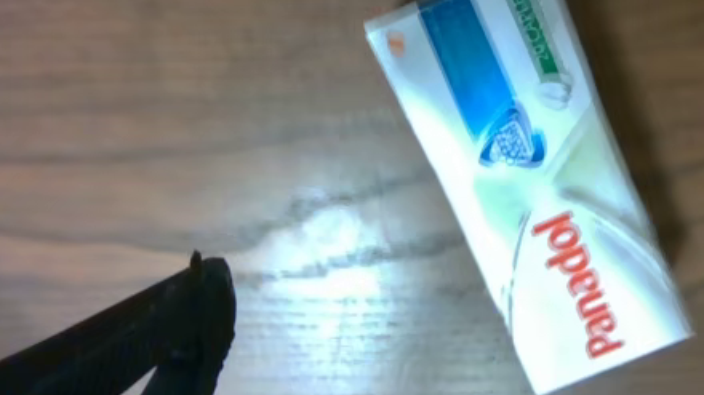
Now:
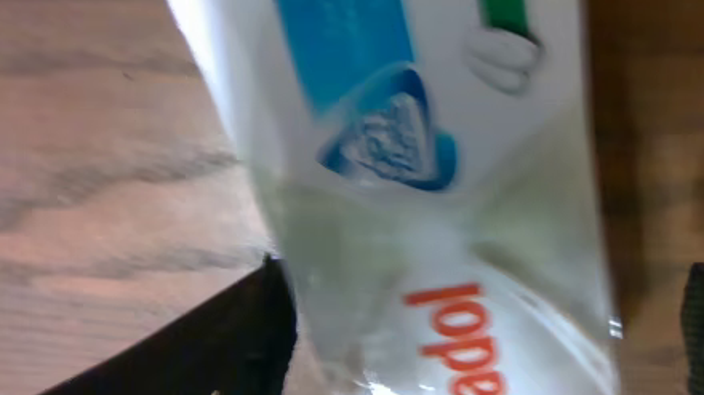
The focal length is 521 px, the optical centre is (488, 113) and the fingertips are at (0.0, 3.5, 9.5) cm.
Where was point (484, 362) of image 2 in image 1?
[582, 263]
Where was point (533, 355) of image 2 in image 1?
[608, 254]
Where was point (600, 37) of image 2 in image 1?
[614, 84]
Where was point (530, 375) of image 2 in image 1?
[610, 268]
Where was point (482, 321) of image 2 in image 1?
[575, 235]
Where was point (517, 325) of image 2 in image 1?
[595, 234]
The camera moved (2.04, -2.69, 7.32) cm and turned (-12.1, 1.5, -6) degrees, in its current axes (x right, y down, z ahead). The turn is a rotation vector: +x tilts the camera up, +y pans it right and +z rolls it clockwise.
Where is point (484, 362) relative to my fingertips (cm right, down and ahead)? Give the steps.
In image 1: (582, 263)
Lens distortion: small
Without the rotation = (582, 263) rotated by (12.1, -1.5, 6) degrees = (555, 157)
Disparity in y = 157 - 362 = -205 px
Pixels from centre = 157 - 113 = 44 px
Depth = (focal length * move down - pixels from centre * move ahead) / disparity = (521 * (-2.69) - 44 * 7.32) / (-205) = (-1401.49 - 322.08) / (-205) = -1723.57 / (-205) = 8.4 cm
Right of the camera = (x - centre x) * depth / focal length = (484 - 488) * 8.4 / 521 = -0.1 cm
Down from the camera = (y - centre y) * depth / focal length = (362 - 113) * 8.4 / 521 = 4.0 cm
From the fingertips = (right, down, depth) - fingertips = (-0.1, 4.0, 8.4) - (0.0, 3.5, 9.5) = (-0.1, 0.5, -1.1) cm
Would closing now pinch that exact spot? yes
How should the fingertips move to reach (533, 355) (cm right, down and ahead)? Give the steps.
In image 1: (608, 254)
Lens distortion: small
Without the rotation = (608, 254) rotated by (12.1, -1.5, 6) degrees = (581, 151)
Disparity in y = 151 - 355 = -204 px
Pixels from centre = 151 - 113 = 38 px
Depth = (focal length * move down - pixels from centre * move ahead) / disparity = (521 * (-2.69) - 38 * 7.32) / (-204) = (-1401.49 - 278.16) / (-204) = -1679.65 / (-204) = 8.2 cm
Right of the camera = (x - centre x) * depth / focal length = (533 - 488) * 8.2 / 521 = 0.7 cm
Down from the camera = (y - centre y) * depth / focal length = (355 - 113) * 8.2 / 521 = 3.8 cm
From the fingertips = (right, down, depth) - fingertips = (0.7, 3.8, 8.2) - (0.0, 3.5, 9.5) = (0.7, 0.3, -1.3) cm
Would closing now pinch that exact spot? yes
